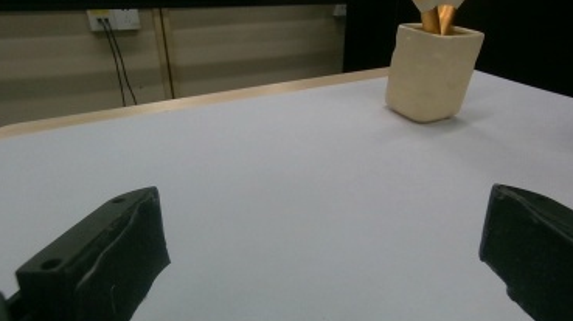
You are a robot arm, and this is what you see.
Would the cream square cup go between two walls 5 centimetres apart? Write 1 for yes and 0 for no.
0
